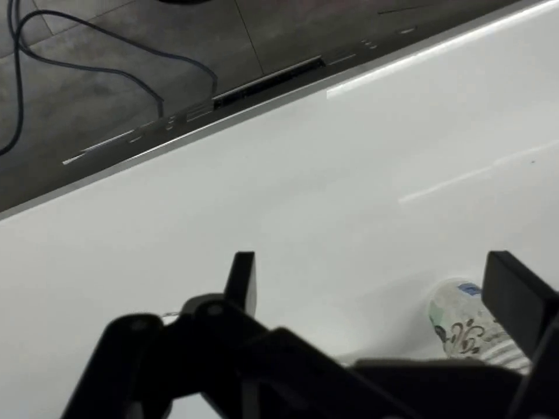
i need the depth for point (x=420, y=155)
Its depth is about 37.8 cm.
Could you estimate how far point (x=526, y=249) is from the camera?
42.3 cm from the camera.
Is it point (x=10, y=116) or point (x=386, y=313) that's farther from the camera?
It's point (x=10, y=116).
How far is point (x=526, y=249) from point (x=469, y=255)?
Just about 5.9 cm.
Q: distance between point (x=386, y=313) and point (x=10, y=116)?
My estimate is 122.6 cm.
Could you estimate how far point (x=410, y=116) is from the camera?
Maybe 36.4 cm.
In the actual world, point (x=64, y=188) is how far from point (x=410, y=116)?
About 30.8 cm apart.
